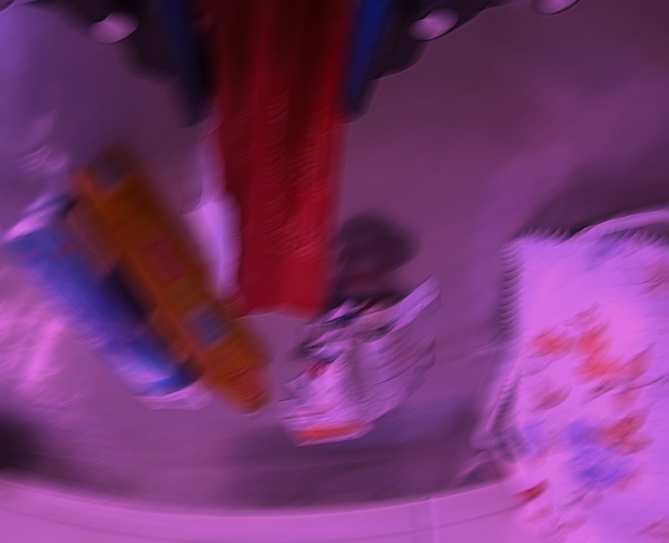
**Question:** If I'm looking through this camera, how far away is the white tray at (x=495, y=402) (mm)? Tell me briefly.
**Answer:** Around 305 mm.

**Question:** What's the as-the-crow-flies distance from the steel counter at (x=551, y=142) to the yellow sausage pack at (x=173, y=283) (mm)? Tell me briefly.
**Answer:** Roughly 194 mm.

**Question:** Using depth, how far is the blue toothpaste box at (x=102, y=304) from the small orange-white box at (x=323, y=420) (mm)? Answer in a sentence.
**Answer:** It's about 174 mm.

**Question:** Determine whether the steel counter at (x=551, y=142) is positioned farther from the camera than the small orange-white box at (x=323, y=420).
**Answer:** No

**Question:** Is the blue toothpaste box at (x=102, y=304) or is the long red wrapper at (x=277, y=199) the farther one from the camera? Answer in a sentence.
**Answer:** The blue toothpaste box, it's more distant.

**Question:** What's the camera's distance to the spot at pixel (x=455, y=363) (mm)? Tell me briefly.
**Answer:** Approximately 294 mm.

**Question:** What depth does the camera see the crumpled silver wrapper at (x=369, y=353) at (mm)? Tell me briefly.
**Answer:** Estimated at 190 mm.

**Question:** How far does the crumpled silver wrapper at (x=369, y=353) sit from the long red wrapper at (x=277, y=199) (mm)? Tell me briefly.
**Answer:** Roughly 91 mm.

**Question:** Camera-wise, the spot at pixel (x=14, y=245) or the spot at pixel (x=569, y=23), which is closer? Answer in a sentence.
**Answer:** The nearer one is the spot at pixel (x=569, y=23).

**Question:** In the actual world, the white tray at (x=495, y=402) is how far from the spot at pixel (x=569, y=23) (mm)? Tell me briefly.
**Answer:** About 260 mm.

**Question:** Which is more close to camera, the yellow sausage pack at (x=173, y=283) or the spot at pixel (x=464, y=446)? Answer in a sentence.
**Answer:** That would be the yellow sausage pack at (x=173, y=283).

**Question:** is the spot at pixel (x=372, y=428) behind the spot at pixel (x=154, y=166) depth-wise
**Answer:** Yes

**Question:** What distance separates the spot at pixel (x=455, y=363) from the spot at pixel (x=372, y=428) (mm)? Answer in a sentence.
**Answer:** The distance is about 105 mm.

